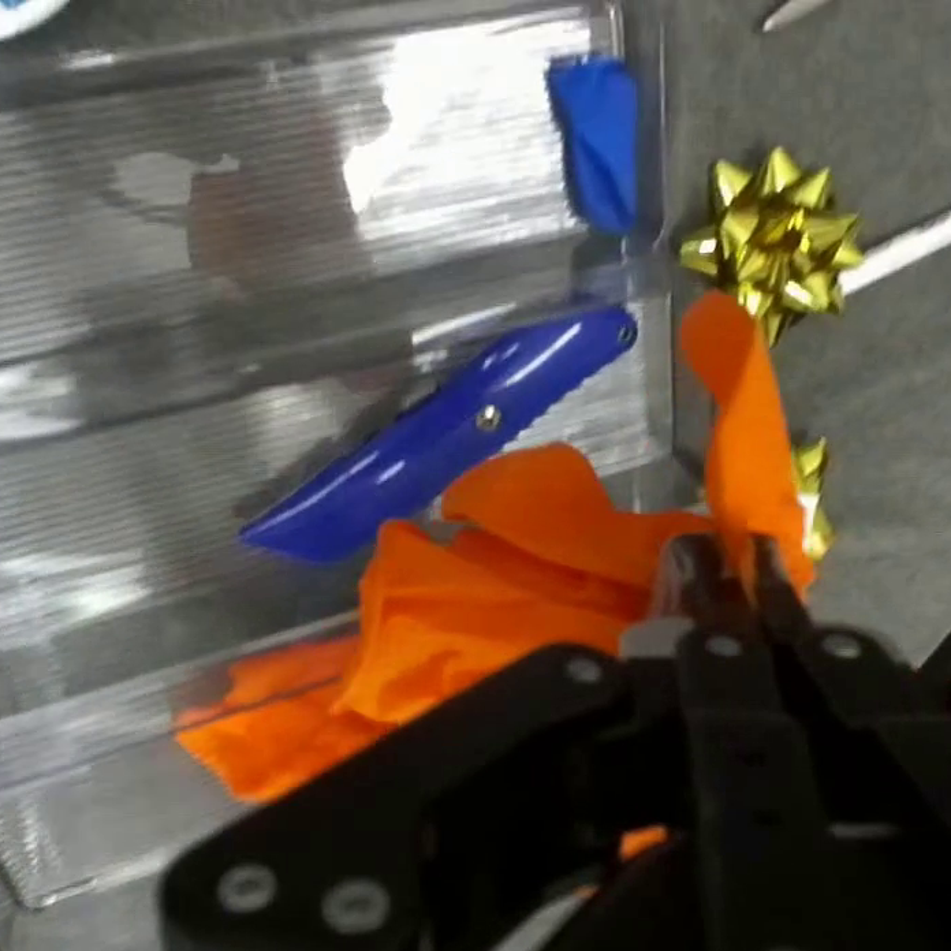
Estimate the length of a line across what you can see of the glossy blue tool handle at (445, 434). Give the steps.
True size ≈ 13.6 cm
Endpoints: (285, 554), (617, 307)
Size in the image = sqrt((617 - 285)^2 + (554 - 307)^2) = 414 px
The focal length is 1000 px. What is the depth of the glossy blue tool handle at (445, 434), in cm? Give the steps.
Depth = focal length * true size / size in the image = 1000 * 13.6 / 414 = 32.9 cm
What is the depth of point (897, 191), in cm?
39.5
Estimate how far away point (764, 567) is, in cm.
15.3
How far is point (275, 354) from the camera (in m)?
0.323
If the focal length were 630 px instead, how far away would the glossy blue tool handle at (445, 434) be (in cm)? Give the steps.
Depth = focal length * true size / size in the image = 630 * 13.6 / 414 = 20.7 cm
